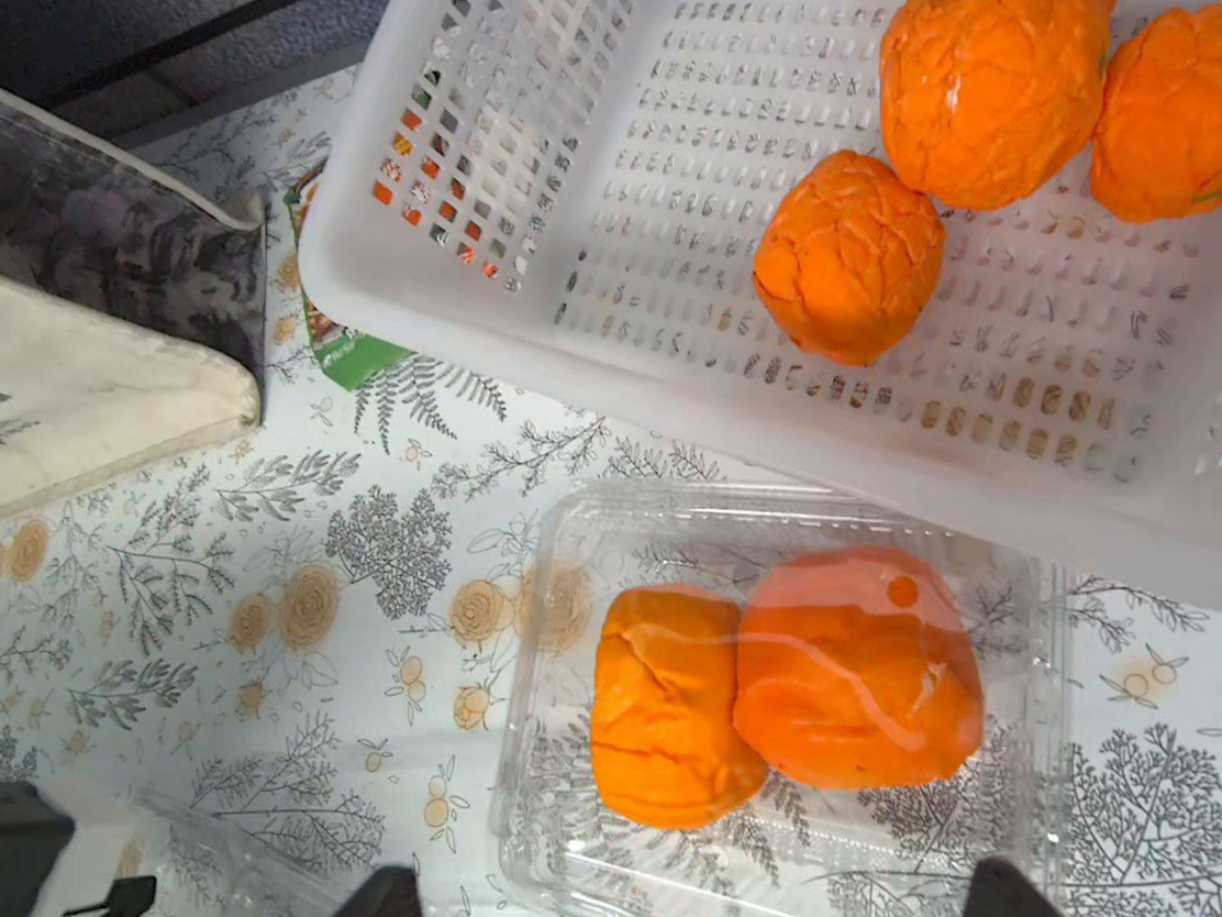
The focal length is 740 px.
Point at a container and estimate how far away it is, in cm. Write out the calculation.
Position in the image: (815, 893)
Opposite edges: (521, 652), (1059, 813)
Size in pixels = sqrt((1059 - 521)^2 + (813 - 652)^2) = 562 px
True size: about 21.2 cm
Distance = focal length * true size / size in pixels = 740 * 21.2 / 562 = 27.9 cm
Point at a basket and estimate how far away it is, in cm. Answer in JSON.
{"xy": [1196, 407], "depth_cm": 24.5}
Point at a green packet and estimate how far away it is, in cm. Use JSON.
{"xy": [346, 356], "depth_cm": 40.3}
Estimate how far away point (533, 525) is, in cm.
34.1
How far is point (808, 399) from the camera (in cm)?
30.2
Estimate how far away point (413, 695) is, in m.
0.343
